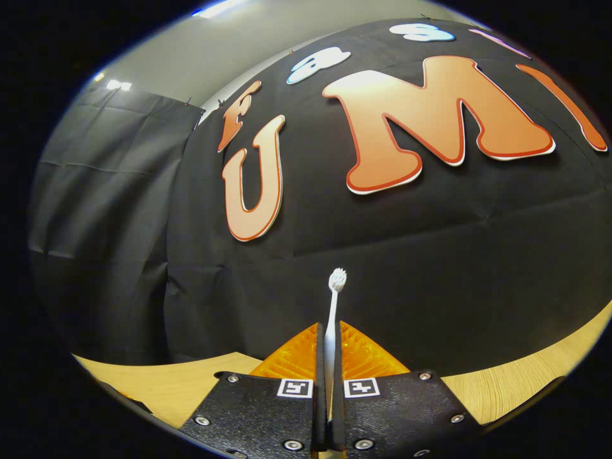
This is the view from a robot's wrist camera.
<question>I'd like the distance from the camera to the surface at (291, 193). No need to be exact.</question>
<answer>15 in</answer>
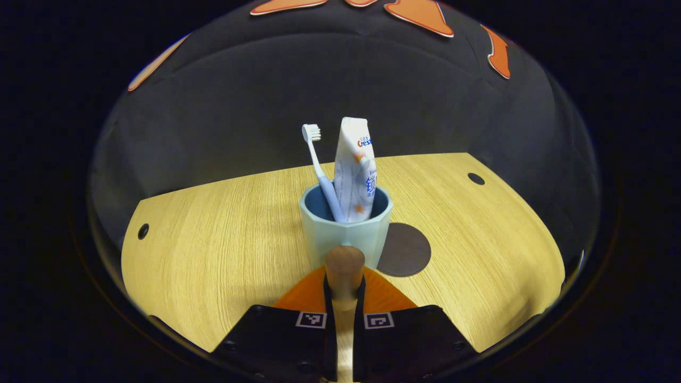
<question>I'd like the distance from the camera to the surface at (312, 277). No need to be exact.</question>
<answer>4 in</answer>
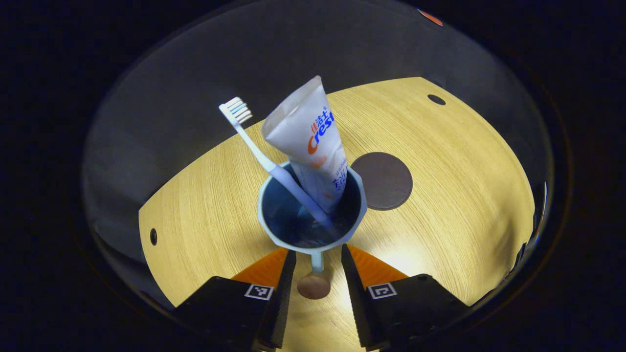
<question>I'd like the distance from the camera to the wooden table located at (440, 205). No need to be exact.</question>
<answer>7 in</answer>
